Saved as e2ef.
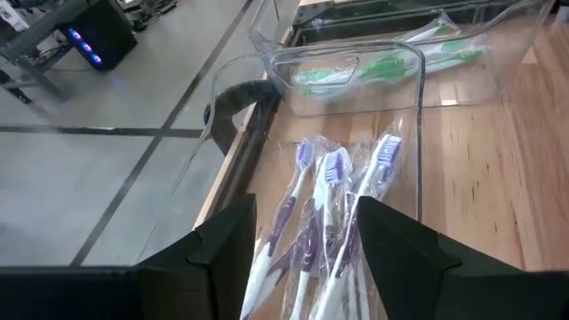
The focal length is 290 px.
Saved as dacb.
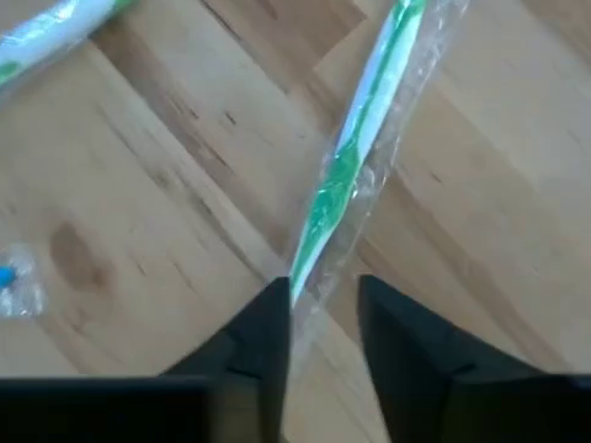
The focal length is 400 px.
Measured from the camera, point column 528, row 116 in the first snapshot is 258 mm away.
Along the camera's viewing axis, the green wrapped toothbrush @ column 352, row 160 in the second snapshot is 148 mm out.
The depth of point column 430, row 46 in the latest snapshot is 149 mm.
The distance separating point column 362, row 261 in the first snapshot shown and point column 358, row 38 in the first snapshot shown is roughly 315 mm.
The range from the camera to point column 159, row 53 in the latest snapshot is 161 mm.
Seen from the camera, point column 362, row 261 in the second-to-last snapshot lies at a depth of 222 mm.
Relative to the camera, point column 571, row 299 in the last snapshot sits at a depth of 139 mm.
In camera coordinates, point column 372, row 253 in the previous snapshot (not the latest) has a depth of 92 mm.
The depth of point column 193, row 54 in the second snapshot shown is 159 mm.
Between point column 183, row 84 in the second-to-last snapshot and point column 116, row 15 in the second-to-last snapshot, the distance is 1317 mm.
